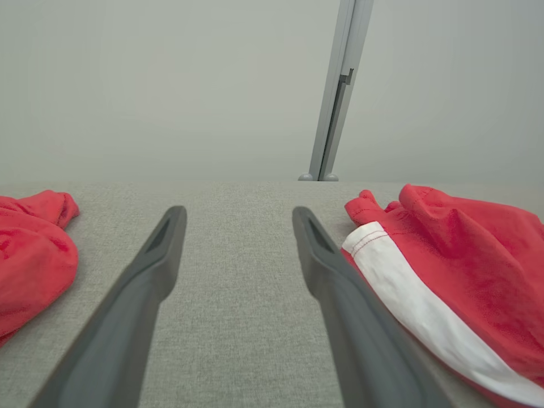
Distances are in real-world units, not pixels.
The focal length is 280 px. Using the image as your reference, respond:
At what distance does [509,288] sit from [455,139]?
2.202ft

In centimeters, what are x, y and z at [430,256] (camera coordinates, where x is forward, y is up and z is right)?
(23.4, -4.2, 12.7)

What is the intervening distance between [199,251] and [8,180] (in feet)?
2.393

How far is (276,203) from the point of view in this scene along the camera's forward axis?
1.179ft

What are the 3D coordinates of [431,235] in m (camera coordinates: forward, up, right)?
(0.241, -0.026, 0.132)

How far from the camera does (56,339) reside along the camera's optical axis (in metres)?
0.177

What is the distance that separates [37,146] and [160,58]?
37.8cm

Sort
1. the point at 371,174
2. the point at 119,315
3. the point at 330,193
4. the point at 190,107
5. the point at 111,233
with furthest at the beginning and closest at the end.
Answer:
the point at 371,174 → the point at 190,107 → the point at 330,193 → the point at 111,233 → the point at 119,315

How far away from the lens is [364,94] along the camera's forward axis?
0.658m

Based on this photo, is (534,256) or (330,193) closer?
(534,256)

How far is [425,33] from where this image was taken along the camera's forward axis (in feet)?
1.974

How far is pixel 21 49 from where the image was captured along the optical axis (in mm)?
503

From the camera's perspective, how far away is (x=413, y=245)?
243 millimetres

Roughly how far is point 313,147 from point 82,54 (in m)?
0.559

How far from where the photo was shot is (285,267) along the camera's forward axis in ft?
0.842

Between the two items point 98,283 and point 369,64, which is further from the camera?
point 369,64

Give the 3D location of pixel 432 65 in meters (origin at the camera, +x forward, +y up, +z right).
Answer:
(0.640, 0.315, 0.363)

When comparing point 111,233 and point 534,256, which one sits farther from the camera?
point 111,233

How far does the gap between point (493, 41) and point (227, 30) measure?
1.945 ft

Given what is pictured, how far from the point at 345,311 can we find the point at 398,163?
2.549 ft

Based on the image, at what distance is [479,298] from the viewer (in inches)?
8.17

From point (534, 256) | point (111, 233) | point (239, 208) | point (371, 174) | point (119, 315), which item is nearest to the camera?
point (119, 315)

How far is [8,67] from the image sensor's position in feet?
1.694
